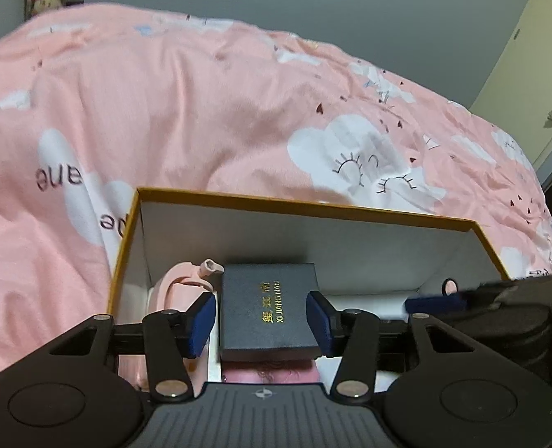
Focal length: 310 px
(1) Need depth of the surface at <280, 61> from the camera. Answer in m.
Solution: Approximately 0.535 metres
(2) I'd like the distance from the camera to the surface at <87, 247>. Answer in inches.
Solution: Approximately 7.5 inches
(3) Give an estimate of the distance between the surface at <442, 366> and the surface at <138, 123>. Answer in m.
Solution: Approximately 0.309 metres
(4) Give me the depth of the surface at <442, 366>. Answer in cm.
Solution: Approximately 6.2 centimetres
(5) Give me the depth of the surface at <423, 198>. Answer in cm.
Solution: Approximately 38.1 centimetres
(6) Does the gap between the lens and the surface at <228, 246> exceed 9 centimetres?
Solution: Yes
